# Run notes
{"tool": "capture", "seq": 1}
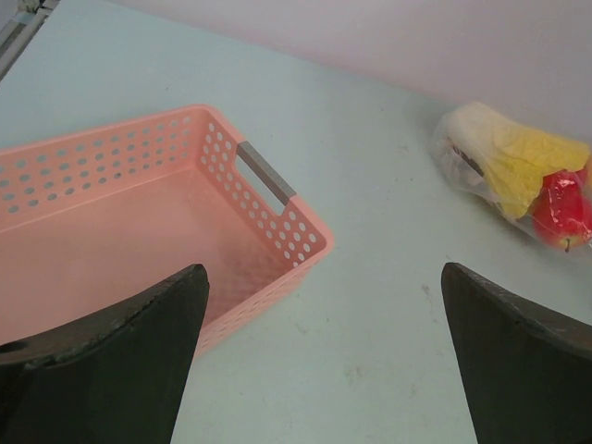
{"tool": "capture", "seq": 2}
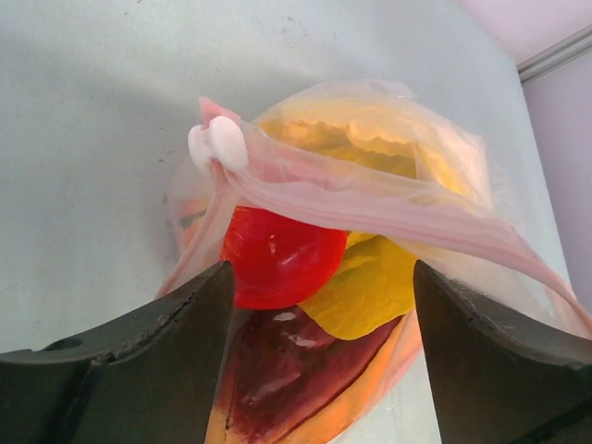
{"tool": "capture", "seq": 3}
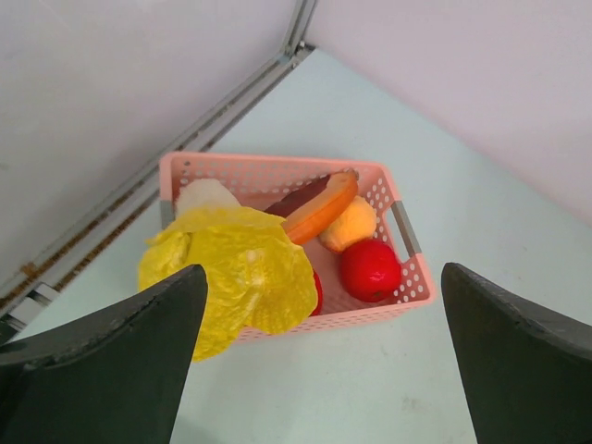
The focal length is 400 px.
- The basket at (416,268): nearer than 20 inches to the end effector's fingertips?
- yes
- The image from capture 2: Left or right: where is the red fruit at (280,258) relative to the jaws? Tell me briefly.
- Hmm, left.
